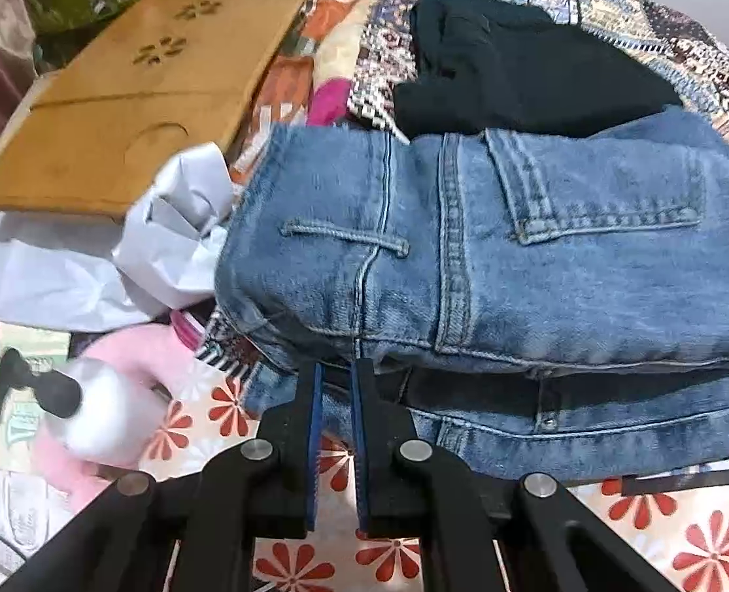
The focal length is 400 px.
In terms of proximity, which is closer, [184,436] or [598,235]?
[598,235]

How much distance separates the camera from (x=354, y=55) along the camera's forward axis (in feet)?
1.115

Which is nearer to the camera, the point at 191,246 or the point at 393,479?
the point at 393,479

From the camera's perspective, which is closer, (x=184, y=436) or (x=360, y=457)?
(x=360, y=457)

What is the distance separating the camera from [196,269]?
28.2 cm

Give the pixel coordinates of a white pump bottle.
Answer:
(107, 419)

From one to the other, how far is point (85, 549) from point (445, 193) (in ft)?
0.597

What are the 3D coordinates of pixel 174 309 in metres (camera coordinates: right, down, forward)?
(-0.145, 0.012, 0.284)

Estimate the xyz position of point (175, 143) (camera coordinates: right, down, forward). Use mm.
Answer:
(-172, -139, 321)

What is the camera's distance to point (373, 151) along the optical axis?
0.704ft

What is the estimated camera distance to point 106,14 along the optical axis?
0.851m

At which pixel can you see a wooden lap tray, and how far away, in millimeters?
[127, 112], 340 millimeters

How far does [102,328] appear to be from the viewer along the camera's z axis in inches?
12.67

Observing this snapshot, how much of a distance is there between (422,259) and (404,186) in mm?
52

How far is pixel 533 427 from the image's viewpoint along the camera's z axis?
0.509 ft

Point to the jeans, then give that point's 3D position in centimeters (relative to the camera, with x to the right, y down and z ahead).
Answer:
[532,256], at (6.8, -1.5, 15.3)

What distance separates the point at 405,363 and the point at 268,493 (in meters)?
0.085

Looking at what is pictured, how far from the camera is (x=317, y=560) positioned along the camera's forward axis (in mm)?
152

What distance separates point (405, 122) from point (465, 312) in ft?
0.670

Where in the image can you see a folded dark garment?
[519,73]

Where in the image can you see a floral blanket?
[695,537]

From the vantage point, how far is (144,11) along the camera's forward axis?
466 mm
